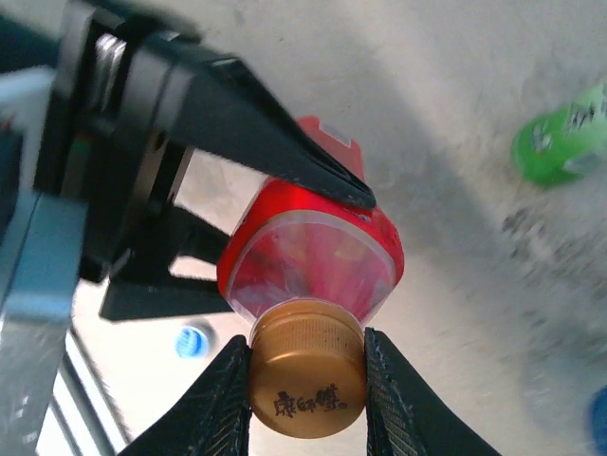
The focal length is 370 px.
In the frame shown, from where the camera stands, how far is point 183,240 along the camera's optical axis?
0.158m

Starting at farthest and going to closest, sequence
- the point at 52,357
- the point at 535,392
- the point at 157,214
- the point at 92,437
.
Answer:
the point at 535,392 → the point at 92,437 → the point at 157,214 → the point at 52,357

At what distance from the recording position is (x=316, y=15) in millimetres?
374

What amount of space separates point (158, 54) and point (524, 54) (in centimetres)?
40.9

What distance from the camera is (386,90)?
36.4 cm

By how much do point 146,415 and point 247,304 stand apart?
0.250 m

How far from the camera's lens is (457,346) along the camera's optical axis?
0.328 metres

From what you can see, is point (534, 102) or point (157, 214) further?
point (534, 102)

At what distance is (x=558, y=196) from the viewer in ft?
1.164

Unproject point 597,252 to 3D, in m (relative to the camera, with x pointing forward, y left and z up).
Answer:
(0.348, -0.278, -0.025)

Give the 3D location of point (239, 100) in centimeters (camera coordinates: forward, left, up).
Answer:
(10.3, 1.8, 3.5)

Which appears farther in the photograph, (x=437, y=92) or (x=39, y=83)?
(x=437, y=92)

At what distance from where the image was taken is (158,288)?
127mm

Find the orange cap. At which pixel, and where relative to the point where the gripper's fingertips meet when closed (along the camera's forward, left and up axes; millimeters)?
[305, 394], offset (-11, 1, -6)

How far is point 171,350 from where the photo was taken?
0.317m

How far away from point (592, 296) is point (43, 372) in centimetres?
42.0

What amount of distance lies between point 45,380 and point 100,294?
0.963 ft

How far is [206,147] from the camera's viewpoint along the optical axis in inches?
4.16
